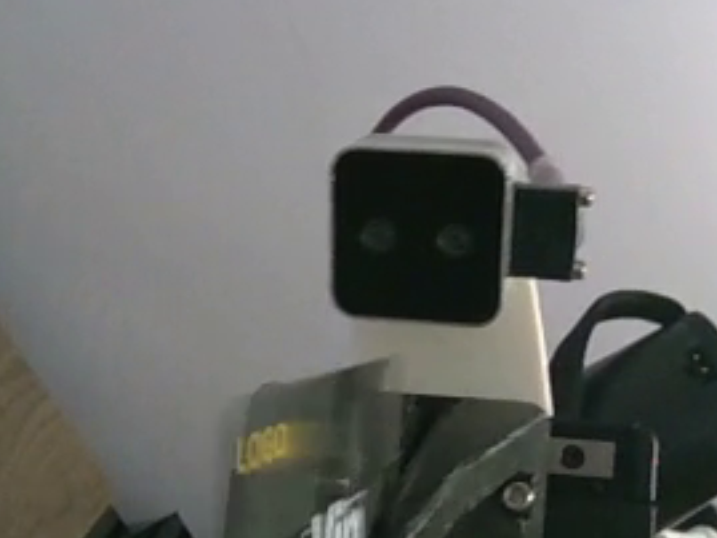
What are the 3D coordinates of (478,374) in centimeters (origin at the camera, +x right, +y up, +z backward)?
(2.9, -2.6, -25.2)

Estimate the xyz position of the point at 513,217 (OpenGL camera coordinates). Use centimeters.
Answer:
(3.7, 1.2, -24.4)

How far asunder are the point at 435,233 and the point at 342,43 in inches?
19.39

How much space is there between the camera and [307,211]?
0.732 metres

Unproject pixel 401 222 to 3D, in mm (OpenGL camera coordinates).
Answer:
(10, 11, -246)

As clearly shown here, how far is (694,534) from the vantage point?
0.499 metres

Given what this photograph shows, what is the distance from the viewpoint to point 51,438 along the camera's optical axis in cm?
67.2

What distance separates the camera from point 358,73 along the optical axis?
718 mm

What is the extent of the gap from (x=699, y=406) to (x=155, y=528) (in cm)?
52.2

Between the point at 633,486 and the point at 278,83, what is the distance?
0.523 meters

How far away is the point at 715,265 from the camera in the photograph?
2.398ft

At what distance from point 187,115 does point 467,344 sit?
0.509 metres

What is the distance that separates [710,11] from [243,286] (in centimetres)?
37.3

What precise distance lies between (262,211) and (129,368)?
146 millimetres

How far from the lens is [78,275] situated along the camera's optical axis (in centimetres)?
74.2

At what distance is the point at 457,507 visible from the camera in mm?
186

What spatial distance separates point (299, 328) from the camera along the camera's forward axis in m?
0.744

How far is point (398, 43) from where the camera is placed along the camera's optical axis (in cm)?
71.4
